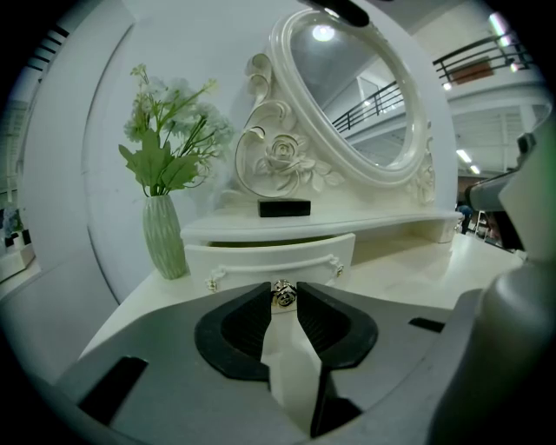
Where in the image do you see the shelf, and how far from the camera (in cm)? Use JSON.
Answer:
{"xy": [381, 224], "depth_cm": 14.3}

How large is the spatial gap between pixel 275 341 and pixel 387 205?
357 mm

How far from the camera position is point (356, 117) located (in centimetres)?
279.2

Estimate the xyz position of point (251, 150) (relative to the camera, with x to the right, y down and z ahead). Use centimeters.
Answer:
(-4.8, -11.9, 20.5)

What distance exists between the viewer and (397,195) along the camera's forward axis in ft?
0.880

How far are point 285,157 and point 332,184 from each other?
108 mm

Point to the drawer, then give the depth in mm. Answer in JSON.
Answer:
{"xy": [268, 260], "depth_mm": 102}

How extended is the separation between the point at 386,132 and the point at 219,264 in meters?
4.229

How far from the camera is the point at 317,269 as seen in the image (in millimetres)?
110

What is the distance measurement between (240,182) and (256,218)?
0.101 m

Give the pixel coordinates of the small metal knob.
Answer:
(285, 294)

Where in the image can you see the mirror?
(348,87)

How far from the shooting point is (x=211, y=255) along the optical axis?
0.099 metres

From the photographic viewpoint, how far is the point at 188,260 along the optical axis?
10.1 cm

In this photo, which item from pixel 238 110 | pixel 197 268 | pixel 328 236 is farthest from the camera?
pixel 238 110

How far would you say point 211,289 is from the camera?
101 millimetres

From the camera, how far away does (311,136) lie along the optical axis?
0.209 meters

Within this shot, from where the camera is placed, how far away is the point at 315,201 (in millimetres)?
240

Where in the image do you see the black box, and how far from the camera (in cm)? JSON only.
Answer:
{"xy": [285, 209], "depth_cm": 14.6}

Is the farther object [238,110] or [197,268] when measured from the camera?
[238,110]

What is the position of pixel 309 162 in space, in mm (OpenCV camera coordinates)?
(55, -108, 225)

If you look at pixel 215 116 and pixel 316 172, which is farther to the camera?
pixel 316 172
